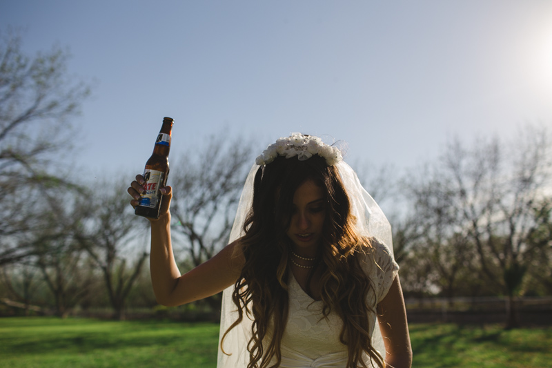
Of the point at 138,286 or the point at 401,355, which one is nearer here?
the point at 401,355

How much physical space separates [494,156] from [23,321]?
1189 inches

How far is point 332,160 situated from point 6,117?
12622mm

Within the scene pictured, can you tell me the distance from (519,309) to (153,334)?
54.0ft

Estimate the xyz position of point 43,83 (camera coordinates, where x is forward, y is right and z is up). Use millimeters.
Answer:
(12156, -7110, 3064)

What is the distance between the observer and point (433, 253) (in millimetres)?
22984

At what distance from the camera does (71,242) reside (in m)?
21.6

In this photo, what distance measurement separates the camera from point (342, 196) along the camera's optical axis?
2195 millimetres

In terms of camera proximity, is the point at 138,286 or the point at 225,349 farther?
the point at 138,286

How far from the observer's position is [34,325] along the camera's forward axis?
2281 cm

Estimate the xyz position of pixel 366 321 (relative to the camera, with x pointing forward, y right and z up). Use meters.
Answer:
(2.05, 0.47, -0.71)

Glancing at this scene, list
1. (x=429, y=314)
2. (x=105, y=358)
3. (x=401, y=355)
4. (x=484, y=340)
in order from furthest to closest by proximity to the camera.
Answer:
(x=429, y=314) → (x=484, y=340) → (x=105, y=358) → (x=401, y=355)

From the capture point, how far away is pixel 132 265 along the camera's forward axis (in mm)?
33812

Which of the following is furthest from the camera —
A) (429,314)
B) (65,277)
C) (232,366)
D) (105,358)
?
(65,277)

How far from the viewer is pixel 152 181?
2.13 metres

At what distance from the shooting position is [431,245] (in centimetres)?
2288

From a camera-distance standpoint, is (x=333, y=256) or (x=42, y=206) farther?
(x=42, y=206)

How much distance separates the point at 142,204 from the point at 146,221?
21722 millimetres

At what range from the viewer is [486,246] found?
20.9m

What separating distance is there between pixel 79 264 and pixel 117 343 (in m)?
22.0

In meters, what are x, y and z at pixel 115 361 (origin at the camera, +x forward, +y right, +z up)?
(10.36, -4.19, -4.63)

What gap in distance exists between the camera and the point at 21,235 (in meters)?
14.1

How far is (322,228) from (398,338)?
26.3 inches
